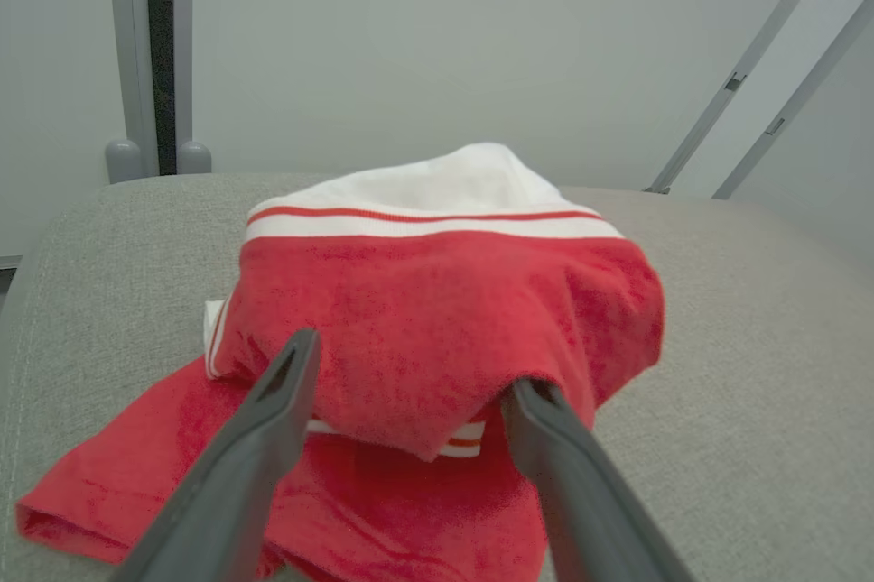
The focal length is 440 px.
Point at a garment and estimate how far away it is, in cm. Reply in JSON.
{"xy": [468, 285], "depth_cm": 11.7}
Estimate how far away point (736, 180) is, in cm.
93.1
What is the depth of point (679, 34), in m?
0.765
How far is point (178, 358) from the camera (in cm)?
19.5
